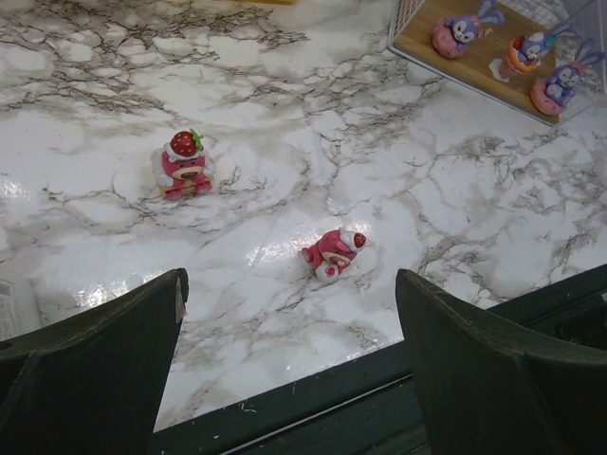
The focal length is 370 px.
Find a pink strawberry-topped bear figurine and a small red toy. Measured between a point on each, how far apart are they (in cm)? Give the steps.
Pink strawberry-topped bear figurine: pixel (184, 170), depth ≈ 31.8 cm
Small red toy: pixel (332, 255), depth ≈ 34.3 cm
Difference across the image ≈ 14.9 cm
Depth difference = 34.3 − 31.8 = 2.5 cm
Straight-line distance = √(difference across the image² + depth difference²) = √(14.9² + 2.5²) = 15.1 cm
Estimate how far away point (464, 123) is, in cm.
51.1
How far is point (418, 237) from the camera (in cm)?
43.4
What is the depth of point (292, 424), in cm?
33.6
